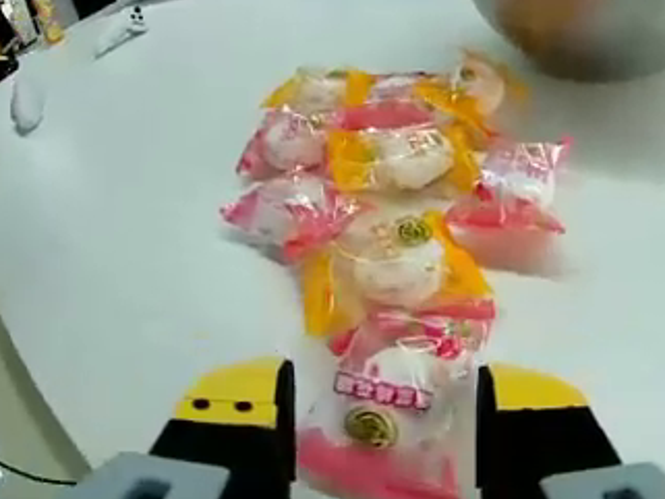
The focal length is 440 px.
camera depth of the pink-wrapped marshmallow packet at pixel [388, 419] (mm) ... 110
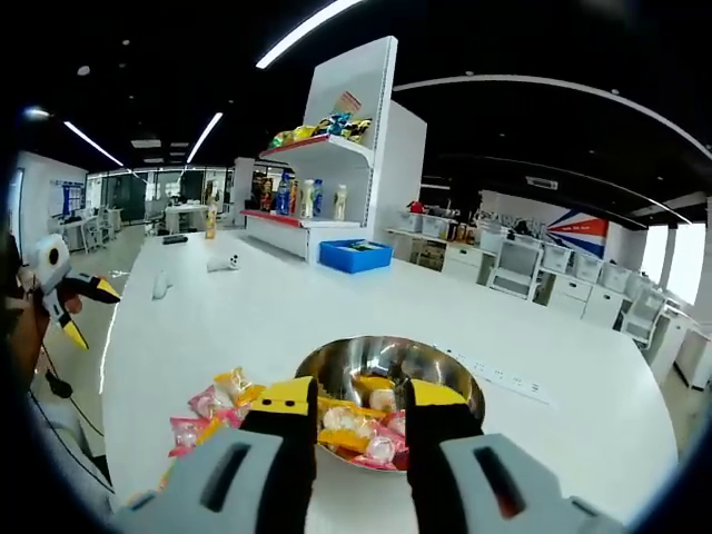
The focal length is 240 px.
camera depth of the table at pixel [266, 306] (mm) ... 533
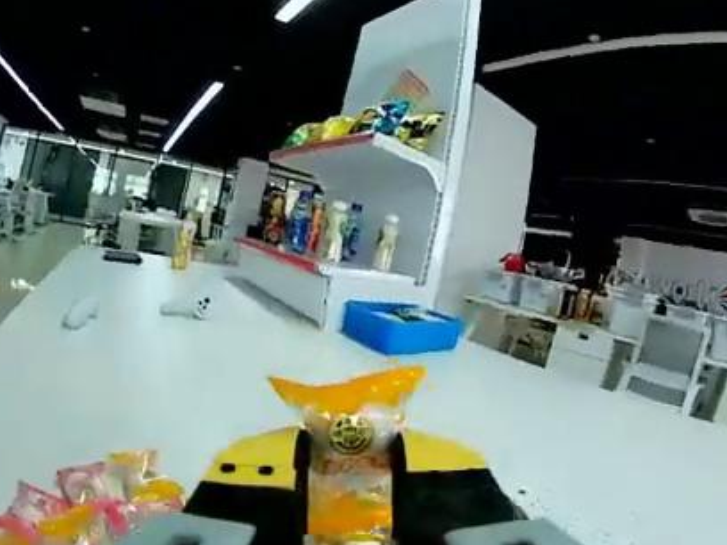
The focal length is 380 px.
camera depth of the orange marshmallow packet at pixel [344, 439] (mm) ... 107
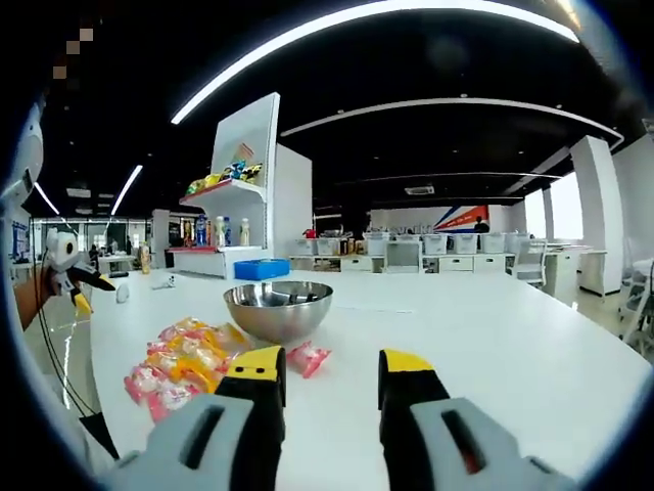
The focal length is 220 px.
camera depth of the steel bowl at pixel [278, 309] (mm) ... 281
